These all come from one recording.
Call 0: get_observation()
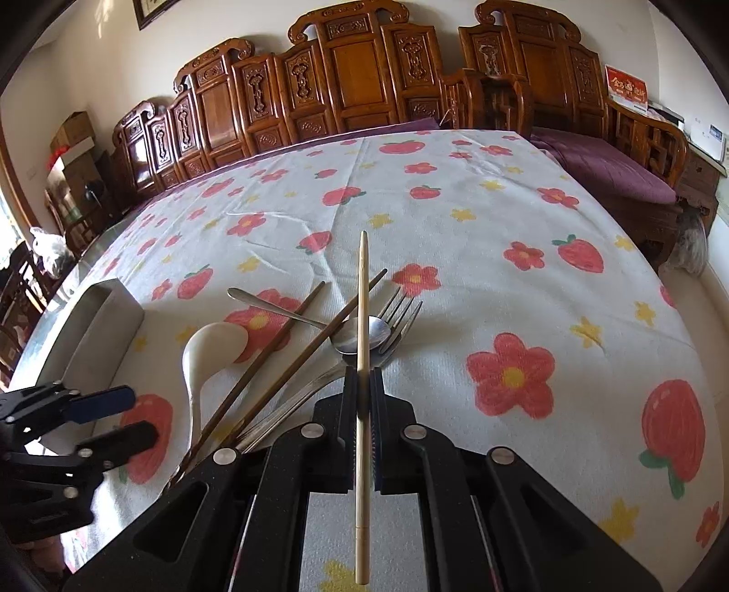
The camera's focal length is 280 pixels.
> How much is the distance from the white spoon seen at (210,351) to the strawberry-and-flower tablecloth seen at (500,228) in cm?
25.6
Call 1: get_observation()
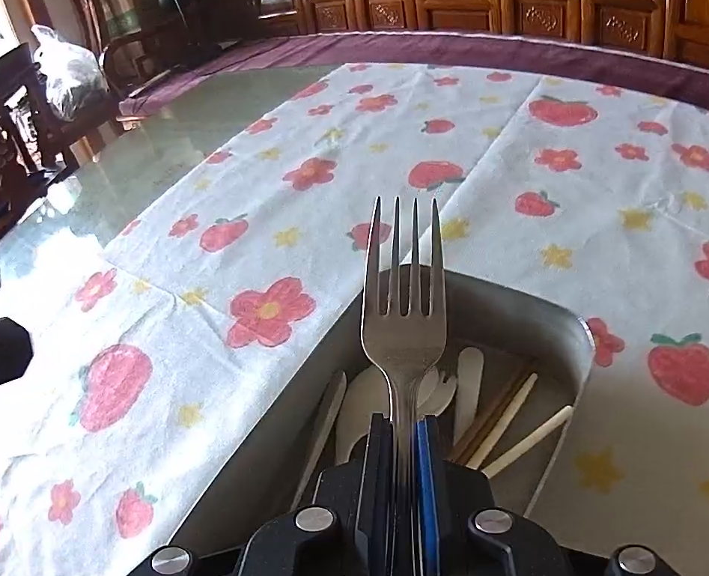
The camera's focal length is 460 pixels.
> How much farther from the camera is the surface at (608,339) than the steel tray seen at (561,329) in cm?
3.8
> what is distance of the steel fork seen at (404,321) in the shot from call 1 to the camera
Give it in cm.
14.7
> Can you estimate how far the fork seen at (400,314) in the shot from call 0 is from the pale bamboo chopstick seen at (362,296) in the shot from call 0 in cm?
4.2
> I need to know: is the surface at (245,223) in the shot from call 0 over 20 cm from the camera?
Yes.
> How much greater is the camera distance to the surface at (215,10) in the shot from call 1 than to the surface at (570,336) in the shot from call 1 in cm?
143.5
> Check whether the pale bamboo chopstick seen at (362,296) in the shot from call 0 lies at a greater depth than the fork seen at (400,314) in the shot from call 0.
No.
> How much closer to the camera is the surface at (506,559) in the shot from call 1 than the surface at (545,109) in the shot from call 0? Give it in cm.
70.8
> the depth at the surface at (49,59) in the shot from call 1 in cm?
143.8
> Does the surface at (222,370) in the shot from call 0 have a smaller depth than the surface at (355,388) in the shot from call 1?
Yes.
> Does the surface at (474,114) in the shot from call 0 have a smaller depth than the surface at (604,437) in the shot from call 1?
No.
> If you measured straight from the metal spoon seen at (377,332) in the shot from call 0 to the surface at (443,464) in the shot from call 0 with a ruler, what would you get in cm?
10.3
